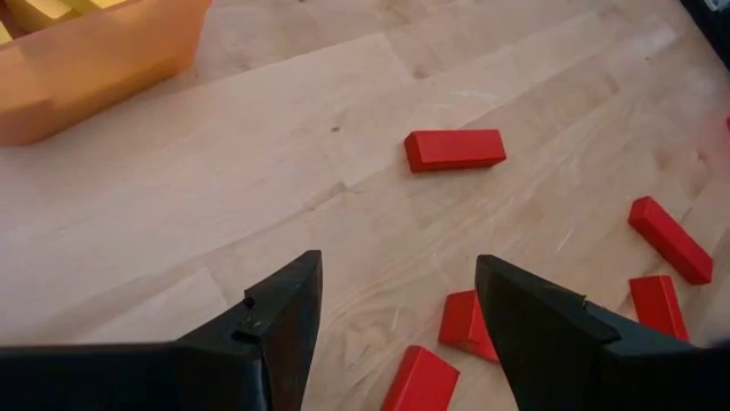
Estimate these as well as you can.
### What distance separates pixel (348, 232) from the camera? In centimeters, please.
I'd say 22.3 cm.

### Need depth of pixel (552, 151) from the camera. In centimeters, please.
It's roughly 32.2 cm from the lens.

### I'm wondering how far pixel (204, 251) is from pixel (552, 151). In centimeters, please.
roughly 28.8 cm

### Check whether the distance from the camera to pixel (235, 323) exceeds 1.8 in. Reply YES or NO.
YES.

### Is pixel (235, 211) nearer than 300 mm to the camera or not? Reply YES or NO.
YES.

